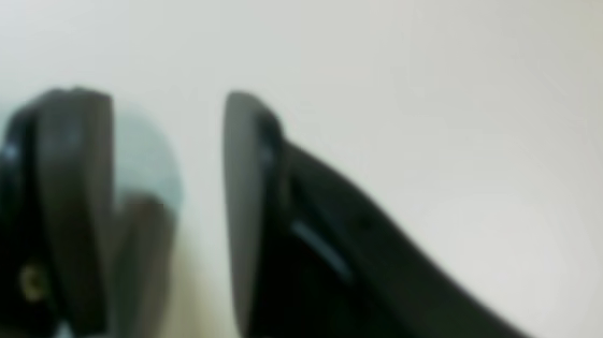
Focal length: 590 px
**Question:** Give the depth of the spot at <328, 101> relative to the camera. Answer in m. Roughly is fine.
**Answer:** 0.15

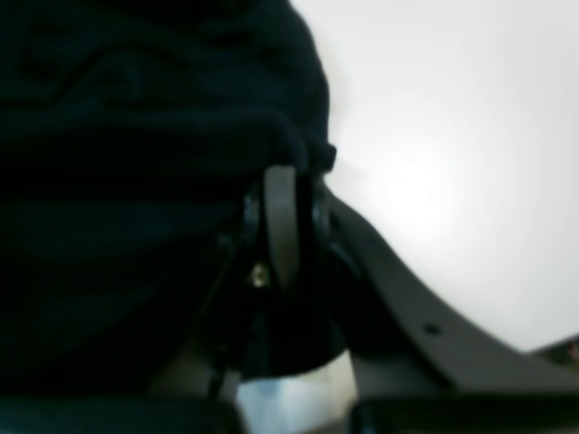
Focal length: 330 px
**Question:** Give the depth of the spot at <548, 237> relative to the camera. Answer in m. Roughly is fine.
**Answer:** 0.15

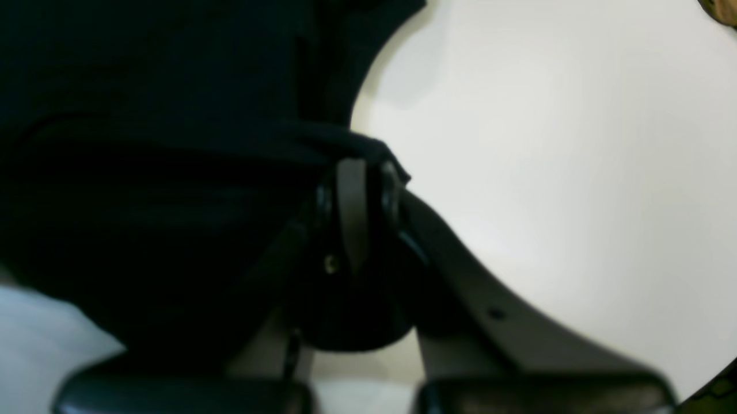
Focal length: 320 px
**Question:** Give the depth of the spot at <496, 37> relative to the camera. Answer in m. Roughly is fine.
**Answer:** 0.26

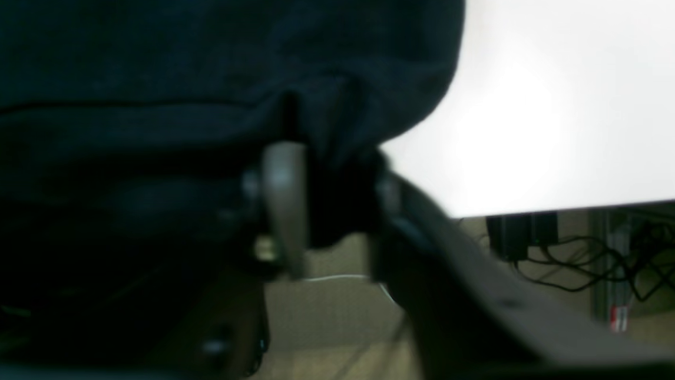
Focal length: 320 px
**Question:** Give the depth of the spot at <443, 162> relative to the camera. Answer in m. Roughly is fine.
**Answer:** 0.13

